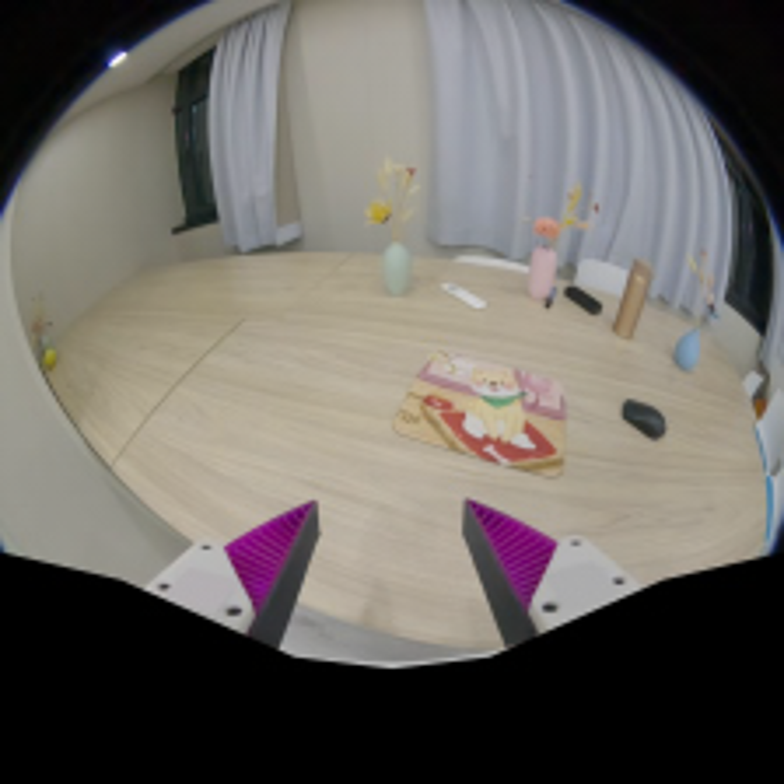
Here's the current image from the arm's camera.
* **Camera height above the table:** 34 centimetres
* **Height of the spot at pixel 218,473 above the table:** 0 centimetres
